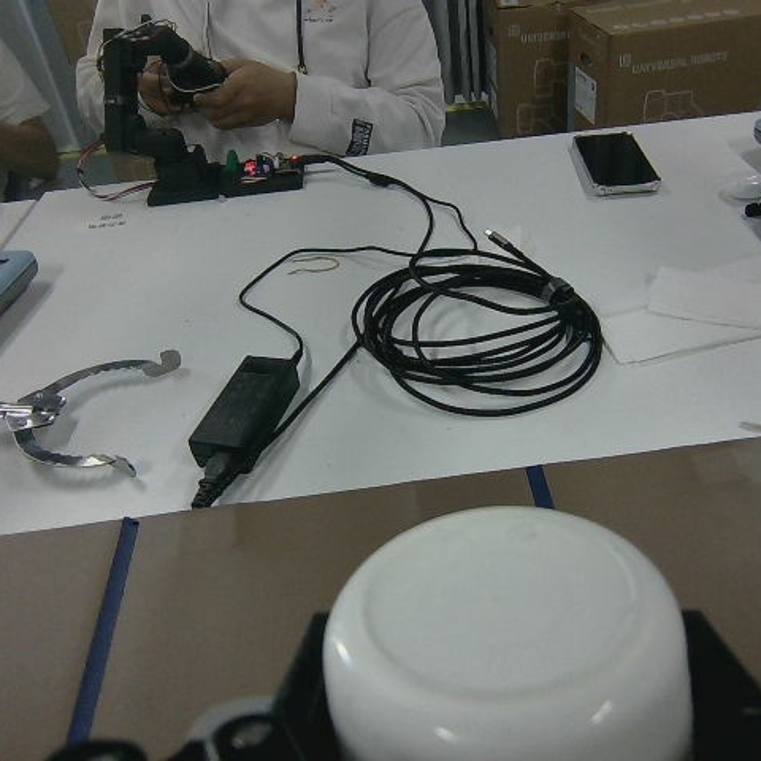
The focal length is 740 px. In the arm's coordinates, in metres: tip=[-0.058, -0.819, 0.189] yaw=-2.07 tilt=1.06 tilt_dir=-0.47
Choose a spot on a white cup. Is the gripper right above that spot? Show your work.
White cup: pixel (501, 633)
Going straight down, the gripper lands at: (504, 645)
Offset right in the picture ≈ 0.000 m
Offset up in the picture ≈ -0.029 m
Picture right, in the arm's axes = (cos(yaw), sin(yaw)) = (cos(-2.07), sin(-2.07)) = (-0.479, -0.878)
Picture up, in the arm's axes = (-sin(yaw), cos(yaw)) = (0.878, -0.479)
Move = offset right × picture right + offset up × picture up = 0.000 × (-0.479, -0.878) + (-0.029) × (0.878, -0.479) = (-0.025, 0.014) m
Target = tip + move = (-0.058, -0.819) + (-0.025, 0.014) = (-0.083, -0.805) m
Distance to move = √((-0.025)² + 0.014²) = 0.029 m
Lined up (within 0.02 m)? 0.029 ≥ 0.02, so no
